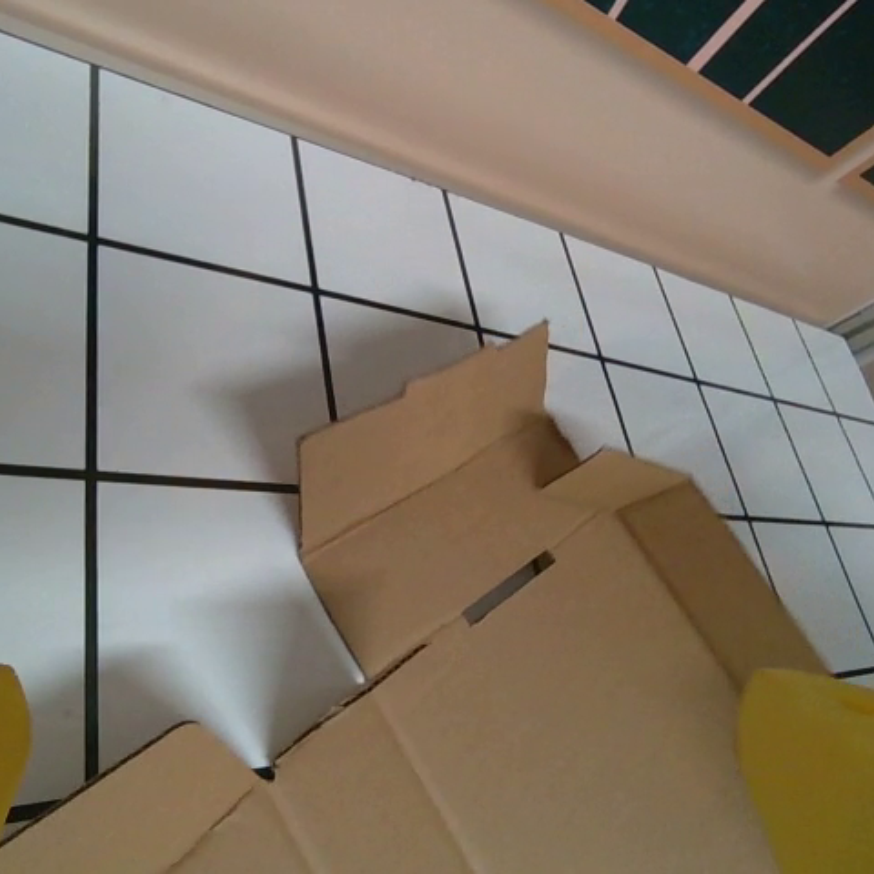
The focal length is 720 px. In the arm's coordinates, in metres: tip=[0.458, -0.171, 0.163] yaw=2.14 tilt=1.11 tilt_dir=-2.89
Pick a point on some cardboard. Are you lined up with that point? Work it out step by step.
Cardboard: pixel (547, 732)
Spot straight below the gripper: (95, 797)
Error right in the image ≈ 0.175 m
Error up in the image ≈ 0.035 m
Image right, in the arm's axes = (cos(yaw), sin(yaw)) = (cos(2.14), sin(2.14)) = (-0.539, 0.842)
Image up, in the arm's axes = (-sin(yaw), cos(yaw)) = (-0.842, -0.539)
Move = error right * image right + error up * image up = 0.175 * (-0.539, 0.842) + 0.035 * (-0.842, -0.539) = (-0.124, 0.128) m
New position = tip + move = (0.458, -0.171) + (-0.124, 0.128) = (0.334, -0.043) m
Distance to move = sqrt((-0.124)^2 + 0.128^2) = 0.178 m
Lined up (within 0.02 m)? 0.178 >= 0.02, so no
